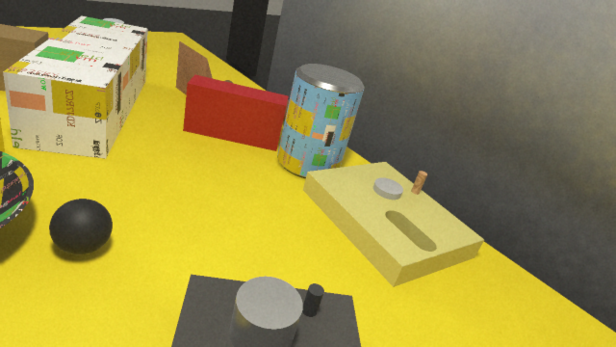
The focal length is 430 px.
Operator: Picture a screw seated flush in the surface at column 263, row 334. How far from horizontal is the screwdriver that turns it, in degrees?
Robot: 0 degrees
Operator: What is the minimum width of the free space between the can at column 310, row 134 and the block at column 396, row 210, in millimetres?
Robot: 8 mm
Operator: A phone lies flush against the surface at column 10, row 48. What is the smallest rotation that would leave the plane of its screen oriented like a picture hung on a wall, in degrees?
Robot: 0 degrees
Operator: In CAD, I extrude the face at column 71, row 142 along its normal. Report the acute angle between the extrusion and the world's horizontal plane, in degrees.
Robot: 0 degrees
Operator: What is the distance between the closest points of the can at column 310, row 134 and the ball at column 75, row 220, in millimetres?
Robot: 201 mm
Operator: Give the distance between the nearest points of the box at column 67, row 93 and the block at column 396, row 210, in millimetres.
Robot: 197 mm
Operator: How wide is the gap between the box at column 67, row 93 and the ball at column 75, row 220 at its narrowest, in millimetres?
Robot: 108 mm
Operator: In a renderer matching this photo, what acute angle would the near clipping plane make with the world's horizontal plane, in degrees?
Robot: 61 degrees
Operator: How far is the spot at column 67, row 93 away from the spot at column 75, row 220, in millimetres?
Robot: 149 mm
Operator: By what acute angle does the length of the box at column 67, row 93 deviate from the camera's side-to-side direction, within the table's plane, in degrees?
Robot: 82 degrees
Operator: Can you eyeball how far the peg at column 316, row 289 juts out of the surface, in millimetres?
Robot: 19 mm
